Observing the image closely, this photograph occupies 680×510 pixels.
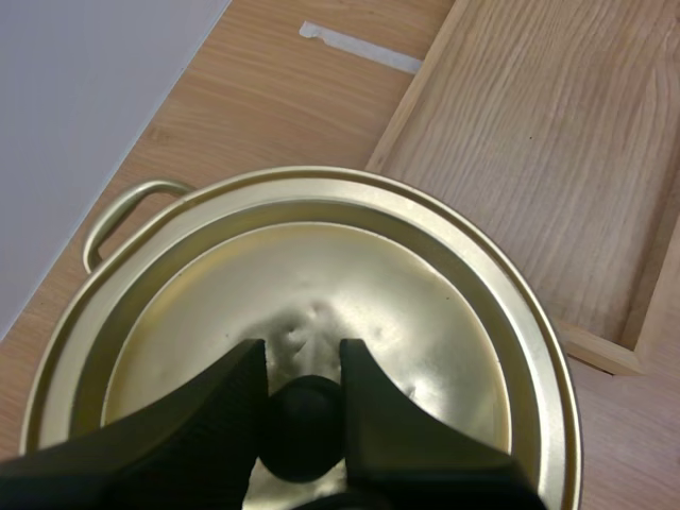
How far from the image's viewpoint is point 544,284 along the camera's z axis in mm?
214

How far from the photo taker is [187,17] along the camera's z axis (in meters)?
0.287

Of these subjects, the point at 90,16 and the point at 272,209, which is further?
the point at 90,16

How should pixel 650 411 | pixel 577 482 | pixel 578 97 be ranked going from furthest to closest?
1. pixel 578 97
2. pixel 650 411
3. pixel 577 482

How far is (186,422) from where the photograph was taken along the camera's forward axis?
0.073 m

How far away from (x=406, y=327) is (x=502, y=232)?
108 mm

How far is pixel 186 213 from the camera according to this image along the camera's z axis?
14.1 centimetres

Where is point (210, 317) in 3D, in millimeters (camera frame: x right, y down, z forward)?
(-48, 22, 145)

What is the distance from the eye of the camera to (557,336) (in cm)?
13.1

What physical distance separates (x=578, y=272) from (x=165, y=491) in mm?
214

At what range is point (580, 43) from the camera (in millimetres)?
251

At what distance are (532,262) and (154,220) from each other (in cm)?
18.1

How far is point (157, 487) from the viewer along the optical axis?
6.2 centimetres

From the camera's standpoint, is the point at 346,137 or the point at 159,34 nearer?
the point at 346,137

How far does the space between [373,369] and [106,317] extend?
93mm

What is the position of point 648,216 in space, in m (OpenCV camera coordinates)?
(0.162, -0.020, 0.220)

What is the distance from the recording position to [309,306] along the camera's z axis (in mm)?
146

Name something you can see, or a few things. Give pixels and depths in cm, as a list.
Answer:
- lid (425,320): 14.4 cm
